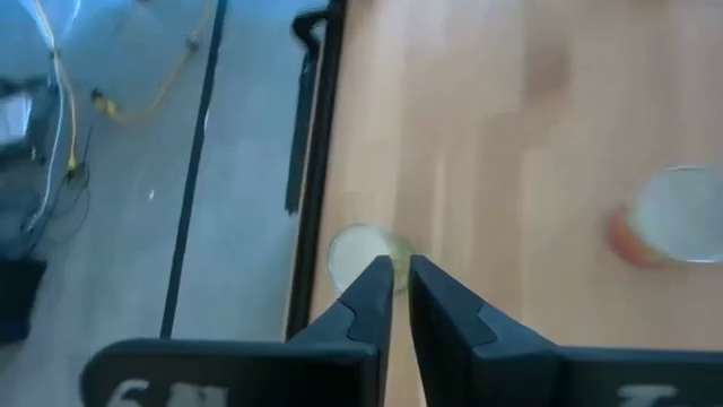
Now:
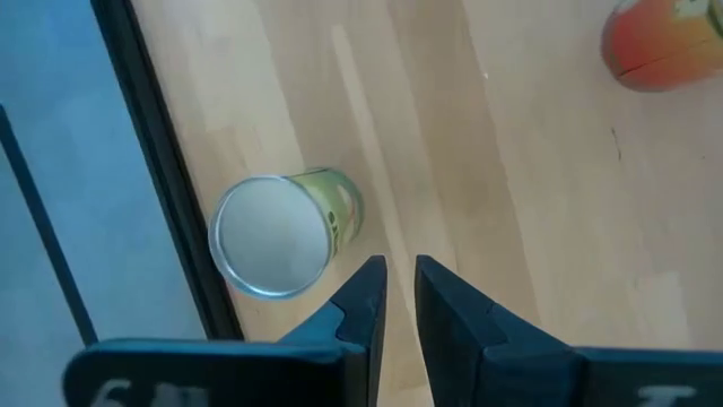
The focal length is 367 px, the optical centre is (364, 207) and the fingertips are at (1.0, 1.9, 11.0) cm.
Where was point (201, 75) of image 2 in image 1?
[354, 157]
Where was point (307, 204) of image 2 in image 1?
[385, 251]
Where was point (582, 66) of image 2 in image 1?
[588, 237]
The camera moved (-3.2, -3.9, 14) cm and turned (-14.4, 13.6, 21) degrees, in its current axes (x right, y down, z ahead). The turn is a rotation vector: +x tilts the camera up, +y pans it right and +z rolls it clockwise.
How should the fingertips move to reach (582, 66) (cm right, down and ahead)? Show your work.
Same point in image 1: (588, 237)
Lens distortion: small
Corrected for the turn = (588, 237) rotated by (14.4, -13.6, -21) degrees = (469, 85)
Shift in x = 469 − 582 = -113 px
Pixels from centre = 469 − 364 = 105 px
Depth = (focal length × move right − pixels from centre × move ahead) / shift = (367 × (-3.2) − 105 × 14) / (-113) = (-1174.4 − 1470) / (-113) = -2644.4 / (-113) = 23.4 cm
Right of the camera ≈ 14.1 cm
Down from the camera ≈ -9.1 cm
Offset = (right, down, depth) − fingertips = (14.1, -9.1, 23.4) − (1.0, 1.9, 11.0) = (13.1, -11.0, 12.4) cm
If I closed now, would that point be between the fingertips? no
